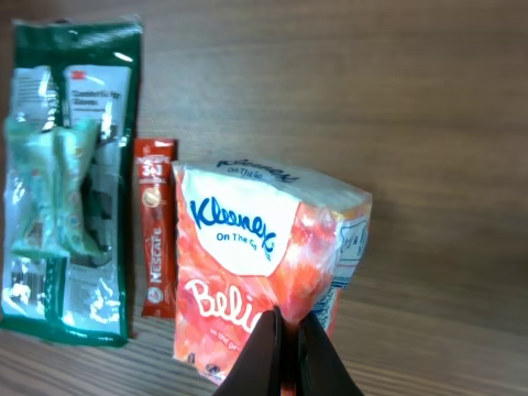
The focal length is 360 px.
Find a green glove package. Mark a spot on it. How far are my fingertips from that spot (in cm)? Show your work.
Where the fingertips would meet: at (288, 328), depth: about 9.5 cm
Green glove package: at (68, 125), depth: about 31.8 cm
Forward = object depth - fingertip depth = 31.8 - 9.5 = 22.3 cm
Right of the fingertips: about -19.8 cm
Down from the fingertips: about -9.9 cm
Distance = sqrt(forward^2 + right^2 + down^2) = sqrt(22.3^2 + (-19.8)^2 + (-9.9)^2) = 31.4 cm
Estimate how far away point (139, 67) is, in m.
0.308
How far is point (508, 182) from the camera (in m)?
0.236
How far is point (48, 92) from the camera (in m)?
0.319
